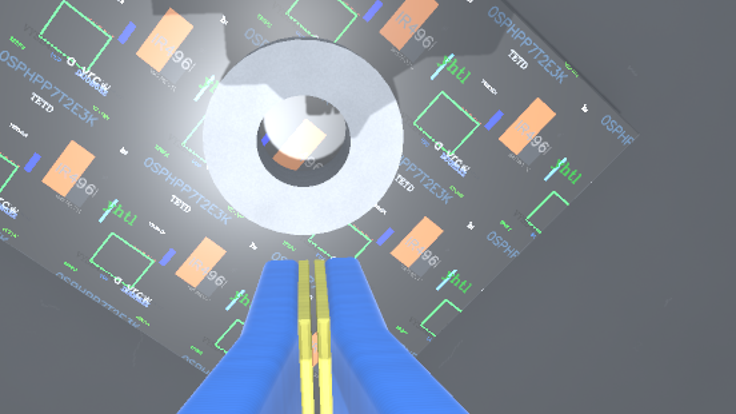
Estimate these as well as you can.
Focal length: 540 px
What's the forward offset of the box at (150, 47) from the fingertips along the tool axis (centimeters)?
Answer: 10.3 cm from the fingertips.
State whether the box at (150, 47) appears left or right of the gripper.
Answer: Hmm, left.
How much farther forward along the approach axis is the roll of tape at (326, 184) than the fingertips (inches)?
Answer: 3.4 in ahead.
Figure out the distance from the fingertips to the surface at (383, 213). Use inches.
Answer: 4.4 in from the fingertips.
